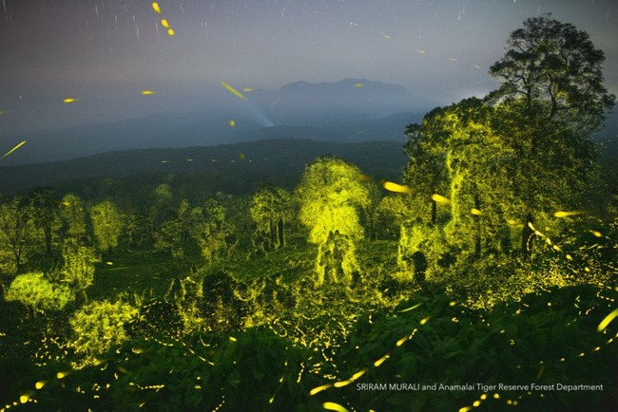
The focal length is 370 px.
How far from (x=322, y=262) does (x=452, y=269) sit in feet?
26.5

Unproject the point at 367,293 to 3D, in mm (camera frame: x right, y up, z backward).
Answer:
(3296, -4958, -20625)

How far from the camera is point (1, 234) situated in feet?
136

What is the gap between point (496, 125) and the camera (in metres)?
21.8

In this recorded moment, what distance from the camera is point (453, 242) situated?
25.0 meters

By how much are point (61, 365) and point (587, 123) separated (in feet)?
97.1

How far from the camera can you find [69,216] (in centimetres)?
6338

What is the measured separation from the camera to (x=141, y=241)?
62781 millimetres

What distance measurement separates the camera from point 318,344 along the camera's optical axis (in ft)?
22.9

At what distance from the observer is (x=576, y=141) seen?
69.6ft

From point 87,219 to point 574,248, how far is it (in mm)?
88579

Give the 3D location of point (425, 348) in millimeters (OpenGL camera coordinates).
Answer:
(1562, -1919, -4906)

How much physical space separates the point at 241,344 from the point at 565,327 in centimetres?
444

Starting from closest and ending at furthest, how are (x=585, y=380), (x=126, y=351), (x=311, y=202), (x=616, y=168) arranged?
1. (x=585, y=380)
2. (x=126, y=351)
3. (x=311, y=202)
4. (x=616, y=168)

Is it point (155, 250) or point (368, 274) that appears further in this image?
point (155, 250)

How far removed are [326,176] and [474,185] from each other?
18928mm

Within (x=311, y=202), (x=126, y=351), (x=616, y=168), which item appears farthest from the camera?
(x=616, y=168)

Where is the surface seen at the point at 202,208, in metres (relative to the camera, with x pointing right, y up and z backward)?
(-18.88, -0.42, -64.56)

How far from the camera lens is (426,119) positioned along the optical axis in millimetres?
32188

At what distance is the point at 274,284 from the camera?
25297mm

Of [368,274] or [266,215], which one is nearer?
[368,274]

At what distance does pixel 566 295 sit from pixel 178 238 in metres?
57.1
